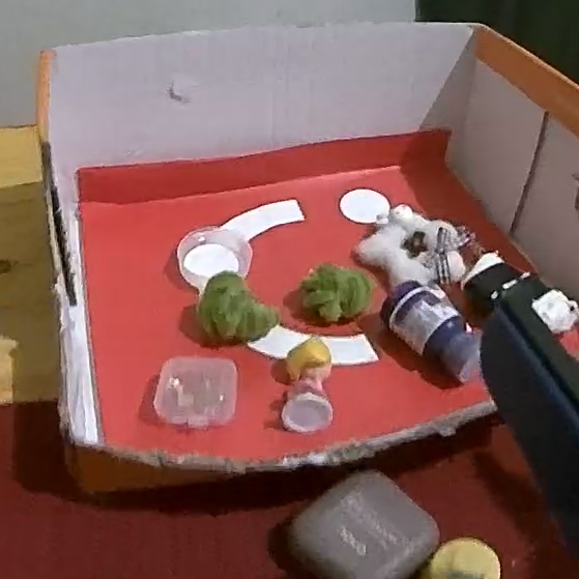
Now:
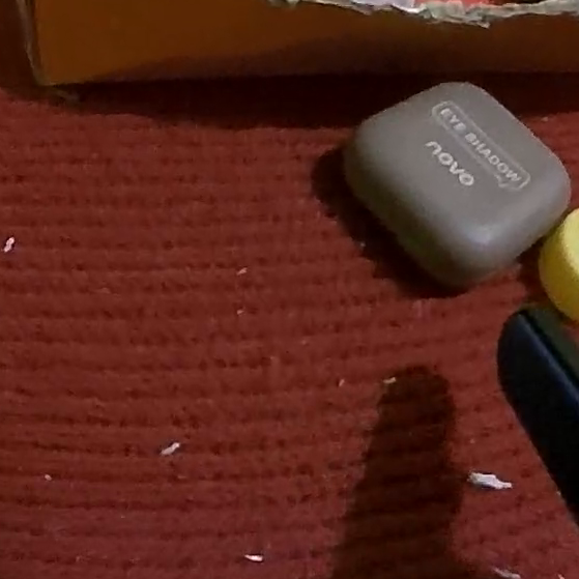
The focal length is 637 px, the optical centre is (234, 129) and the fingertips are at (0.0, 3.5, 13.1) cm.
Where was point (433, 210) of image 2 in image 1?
[340, 570]
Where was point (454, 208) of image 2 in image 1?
[353, 568]
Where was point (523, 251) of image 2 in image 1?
[407, 577]
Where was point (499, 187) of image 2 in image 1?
[384, 550]
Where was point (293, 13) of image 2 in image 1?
[244, 475]
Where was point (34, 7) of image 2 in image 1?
[77, 465]
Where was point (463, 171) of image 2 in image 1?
[360, 544]
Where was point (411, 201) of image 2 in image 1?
[327, 567]
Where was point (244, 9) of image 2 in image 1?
[212, 474]
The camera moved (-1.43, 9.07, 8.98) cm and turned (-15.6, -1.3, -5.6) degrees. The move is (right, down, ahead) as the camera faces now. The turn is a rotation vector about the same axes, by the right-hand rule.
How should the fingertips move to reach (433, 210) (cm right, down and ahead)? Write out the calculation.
Same point in image 1: (340, 570)
Lens distortion: too large to triangulate
Depth by eye ≈ 13.5 cm
Right of the camera ≈ 4.4 cm
Down from the camera ≈ 1.8 cm
From the fingertips = (right, down, depth) − fingertips = (4.4, 1.8, 13.5) − (0.0, 3.5, 13.1) = (4.4, -1.7, 0.4) cm
Between the fingers? maybe
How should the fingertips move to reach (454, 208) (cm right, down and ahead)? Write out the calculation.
Same point in image 1: (353, 568)
Lens distortion: too large to triangulate
Depth by eye ≈ 13.5 cm
Right of the camera ≈ 4.9 cm
Down from the camera ≈ 1.8 cm
From the fingertips = (right, down, depth) − fingertips = (4.9, 1.8, 13.5) − (0.0, 3.5, 13.1) = (4.9, -1.7, 0.4) cm
Between the fingers? maybe
